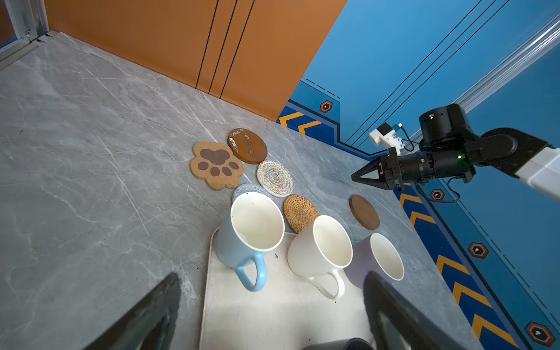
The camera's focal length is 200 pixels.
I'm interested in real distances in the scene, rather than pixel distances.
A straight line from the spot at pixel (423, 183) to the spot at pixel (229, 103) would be 20.8 inches long.
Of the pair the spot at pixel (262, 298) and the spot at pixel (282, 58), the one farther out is the spot at pixel (282, 58).
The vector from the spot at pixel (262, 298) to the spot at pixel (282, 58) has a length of 21.5 inches.
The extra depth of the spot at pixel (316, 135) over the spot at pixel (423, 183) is 14.9 inches.
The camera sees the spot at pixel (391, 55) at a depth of 23.1 inches.
